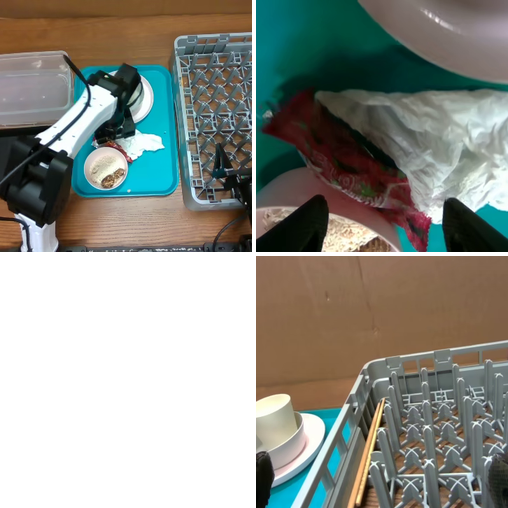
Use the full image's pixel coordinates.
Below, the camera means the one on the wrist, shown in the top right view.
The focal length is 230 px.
Compute the displacement from the fingertips to the crumpled white napkin near (462,151) in the end-effector frame. Use m. Answer: Travel 0.044 m to the right, 0.003 m up and 0.039 m forward.
Depth to the red wrapper near (350,168), please. Use m. Answer: 0.120 m, roughly.
Which side would I find the red wrapper near (350,168) on relative to my fingers, left or right? Answer: It's left for the red wrapper near (350,168).
